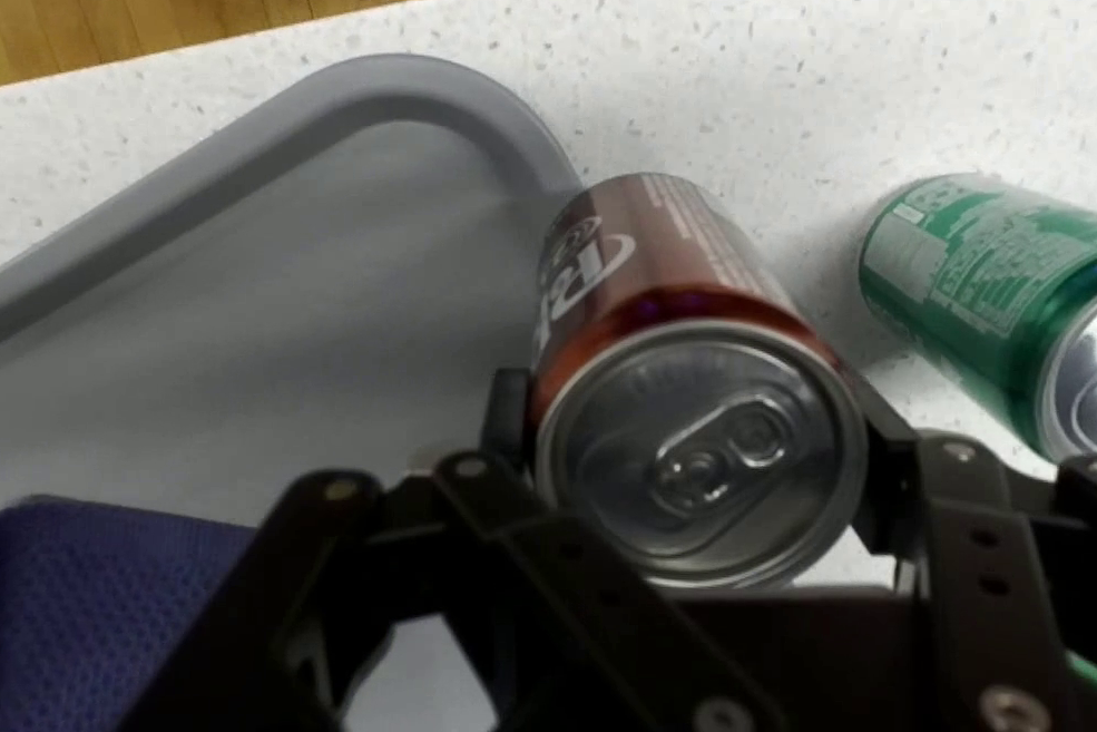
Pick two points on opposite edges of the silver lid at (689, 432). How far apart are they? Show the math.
Actual size ≈ 5.4 cm
Endpoints: (595, 359), (832, 543)
Size in the image = √((832 − 595)² + (543 − 359)²) = 300 px
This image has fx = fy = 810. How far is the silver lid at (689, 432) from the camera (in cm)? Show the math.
Distance = focal length × actual size ÷ size in the image = 810 × 5.4 ÷ 300 = 14.6 cm
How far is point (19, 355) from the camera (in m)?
0.284
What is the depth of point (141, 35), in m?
0.250
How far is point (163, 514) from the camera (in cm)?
30.6
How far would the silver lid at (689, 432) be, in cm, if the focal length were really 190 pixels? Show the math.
Distance = focal length × actual size ÷ size in the image = 190 × 5.4 ÷ 300 = 3.4 cm
